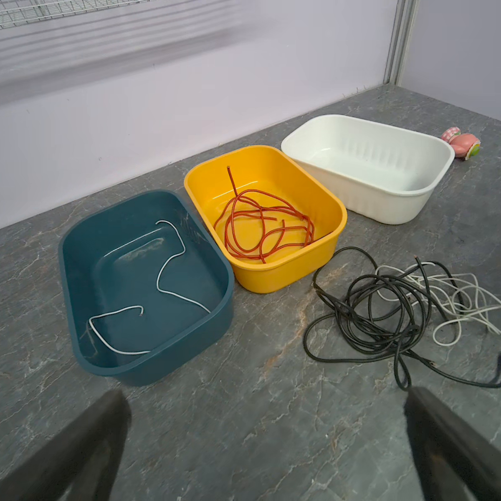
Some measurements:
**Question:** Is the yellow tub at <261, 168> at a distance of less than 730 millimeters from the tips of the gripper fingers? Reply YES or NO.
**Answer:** YES

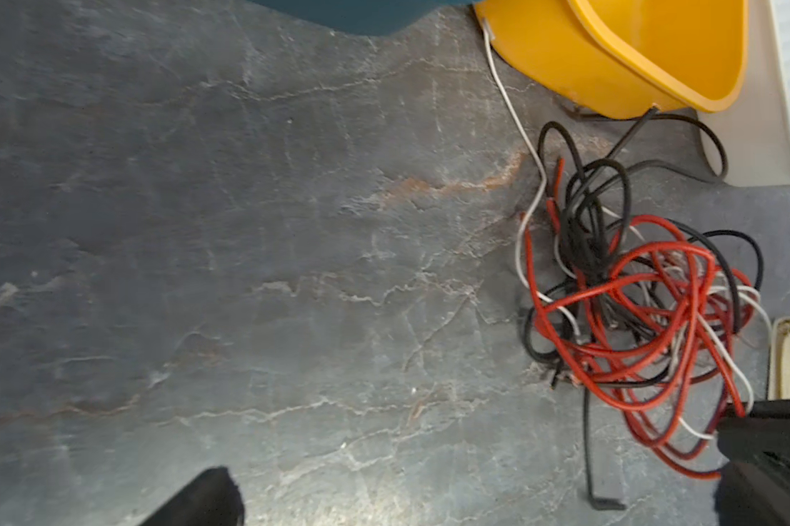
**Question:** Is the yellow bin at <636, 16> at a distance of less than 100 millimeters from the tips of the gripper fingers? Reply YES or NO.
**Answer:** NO

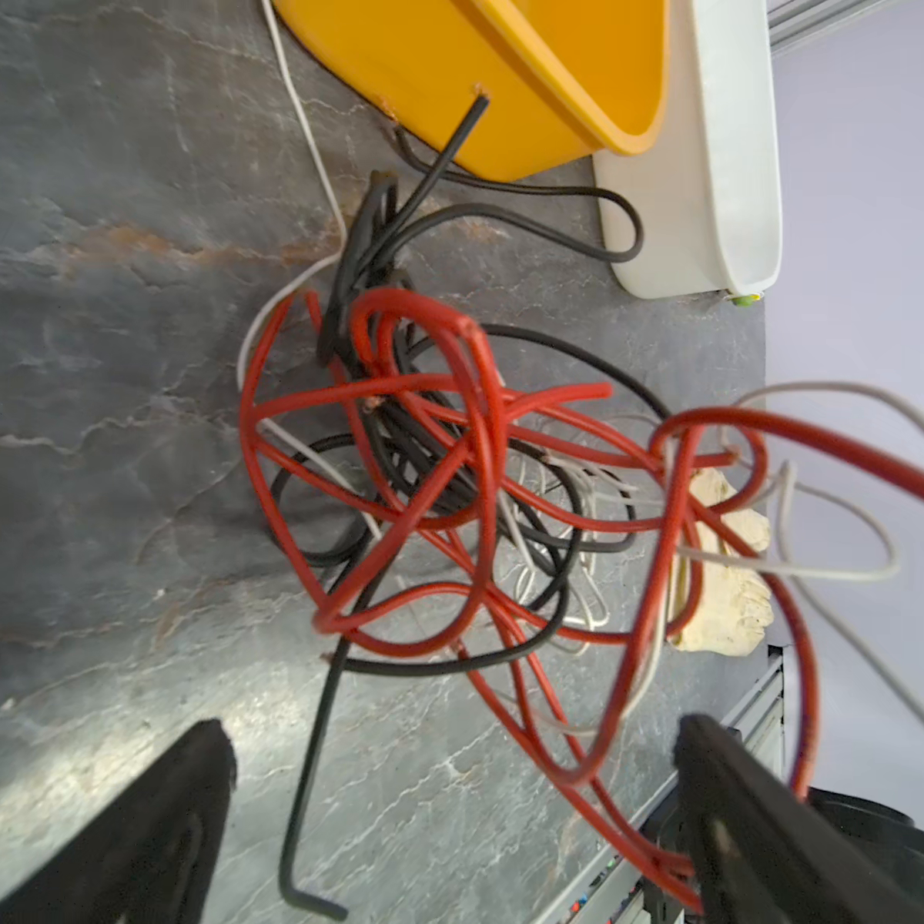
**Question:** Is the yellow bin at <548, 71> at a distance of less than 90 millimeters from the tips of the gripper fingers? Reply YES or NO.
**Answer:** NO

